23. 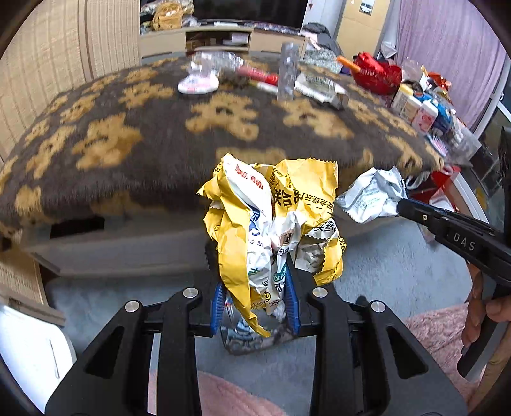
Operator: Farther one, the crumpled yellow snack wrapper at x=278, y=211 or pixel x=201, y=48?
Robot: pixel x=201, y=48
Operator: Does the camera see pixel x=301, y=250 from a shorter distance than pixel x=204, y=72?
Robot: yes
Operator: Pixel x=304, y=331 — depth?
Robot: 62 mm
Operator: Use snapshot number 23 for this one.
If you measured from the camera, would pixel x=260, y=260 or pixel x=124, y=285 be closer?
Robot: pixel x=260, y=260
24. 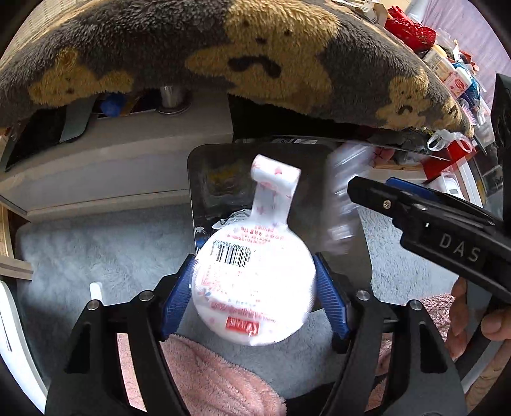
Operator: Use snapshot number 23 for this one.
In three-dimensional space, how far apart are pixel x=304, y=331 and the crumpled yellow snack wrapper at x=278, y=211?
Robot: 57 mm
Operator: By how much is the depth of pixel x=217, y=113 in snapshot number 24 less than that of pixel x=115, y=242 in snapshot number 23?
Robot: 63 mm
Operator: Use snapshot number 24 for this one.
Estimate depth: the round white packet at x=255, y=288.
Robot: 91 mm
